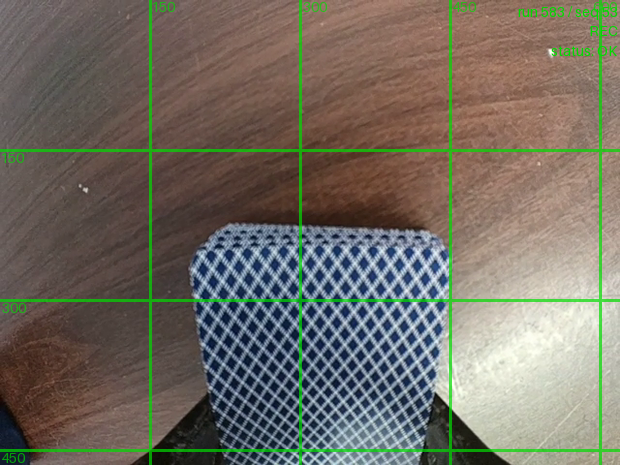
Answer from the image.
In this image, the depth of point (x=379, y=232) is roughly 8 centimetres.
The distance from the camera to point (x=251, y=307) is 7 centimetres.
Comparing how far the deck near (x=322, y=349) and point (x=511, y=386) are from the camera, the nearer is the deck near (x=322, y=349).
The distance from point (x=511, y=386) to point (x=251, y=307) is 9 centimetres.
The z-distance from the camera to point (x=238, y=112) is 9 centimetres.
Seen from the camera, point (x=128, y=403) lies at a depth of 11 centimetres.
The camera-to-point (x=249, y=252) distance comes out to 7 centimetres.
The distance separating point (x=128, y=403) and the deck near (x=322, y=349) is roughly 10 centimetres.
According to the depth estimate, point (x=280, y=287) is 7 centimetres from the camera.
